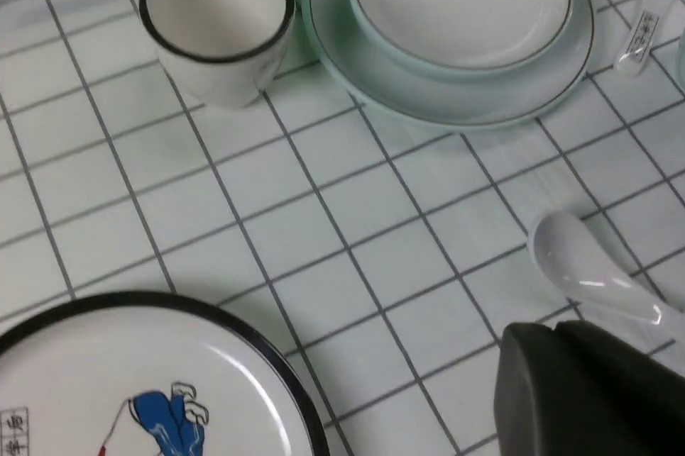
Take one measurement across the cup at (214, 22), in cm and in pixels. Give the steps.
Real size ≈ 7.7 cm
Opposite edges: (139, 4), (288, 41)
Apparent size = sqrt((288 - 139)^2 + (41 - 4)^2) = 154 px
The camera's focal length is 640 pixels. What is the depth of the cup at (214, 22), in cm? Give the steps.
Depth = focal length * real size / apparent size = 640 * 7.7 / 154 = 32.0 cm
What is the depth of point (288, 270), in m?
0.348
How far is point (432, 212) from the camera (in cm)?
36.6
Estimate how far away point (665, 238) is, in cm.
36.6
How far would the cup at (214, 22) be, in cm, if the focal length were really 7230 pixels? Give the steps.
Depth = focal length * real size / apparent size = 7230 * 7.7 / 154 = 361.5 cm
